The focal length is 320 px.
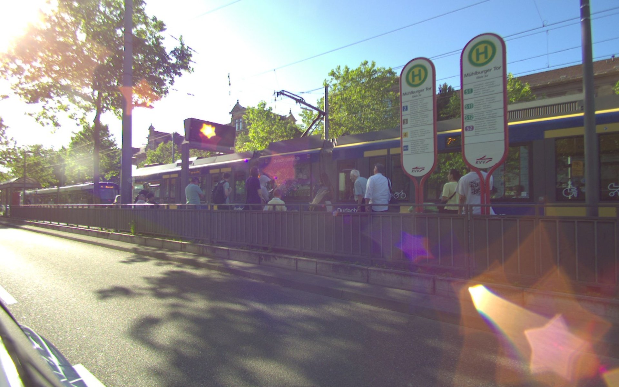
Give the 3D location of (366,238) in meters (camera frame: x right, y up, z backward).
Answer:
(0.97, -0.70, -5.09)

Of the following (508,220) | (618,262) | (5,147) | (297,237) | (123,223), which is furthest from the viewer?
(5,147)

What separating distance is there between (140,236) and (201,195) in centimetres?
295

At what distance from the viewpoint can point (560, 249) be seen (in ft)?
11.7

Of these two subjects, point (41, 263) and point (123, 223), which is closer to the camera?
point (41, 263)

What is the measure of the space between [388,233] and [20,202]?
30.5m

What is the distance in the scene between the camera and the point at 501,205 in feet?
12.8

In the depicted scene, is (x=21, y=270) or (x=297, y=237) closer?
(x=297, y=237)

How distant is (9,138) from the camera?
125ft

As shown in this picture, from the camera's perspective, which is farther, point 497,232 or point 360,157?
point 360,157

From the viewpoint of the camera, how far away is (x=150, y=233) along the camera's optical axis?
31.4 feet

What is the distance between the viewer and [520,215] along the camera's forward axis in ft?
12.4

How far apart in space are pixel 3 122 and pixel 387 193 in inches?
1931

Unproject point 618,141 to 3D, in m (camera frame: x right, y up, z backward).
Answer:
(7.39, 1.16, -7.59)

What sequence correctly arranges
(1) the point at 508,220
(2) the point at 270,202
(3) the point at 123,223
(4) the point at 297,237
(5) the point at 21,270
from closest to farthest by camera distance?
(1) the point at 508,220 → (4) the point at 297,237 → (2) the point at 270,202 → (5) the point at 21,270 → (3) the point at 123,223

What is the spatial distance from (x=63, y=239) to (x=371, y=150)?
12.6m

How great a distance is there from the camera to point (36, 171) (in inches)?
2736

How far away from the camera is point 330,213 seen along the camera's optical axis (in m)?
5.49

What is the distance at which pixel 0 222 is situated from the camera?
25.2 meters

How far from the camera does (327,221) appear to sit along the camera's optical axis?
5.52m

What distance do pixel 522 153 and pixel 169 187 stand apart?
1570 cm

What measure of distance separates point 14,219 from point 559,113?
2997 centimetres

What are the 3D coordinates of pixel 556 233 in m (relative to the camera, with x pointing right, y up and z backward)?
(2.82, -0.44, -3.59)
